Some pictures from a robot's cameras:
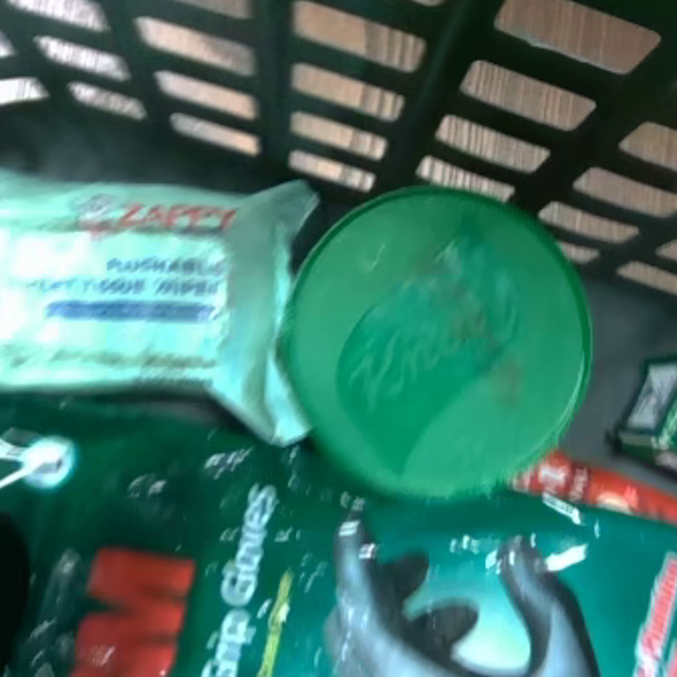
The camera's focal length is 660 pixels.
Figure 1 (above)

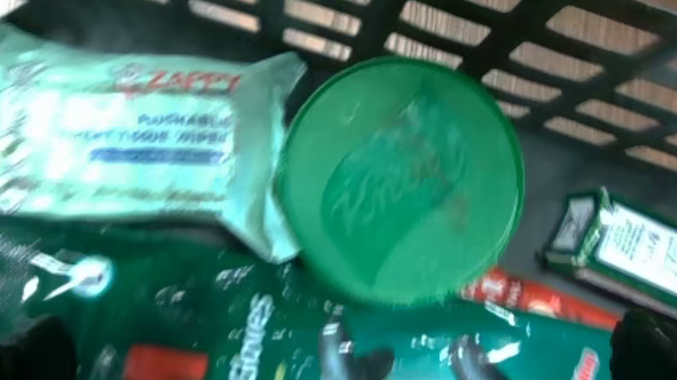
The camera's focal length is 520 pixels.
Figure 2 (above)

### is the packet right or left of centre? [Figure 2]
left

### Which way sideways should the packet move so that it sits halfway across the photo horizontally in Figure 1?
right

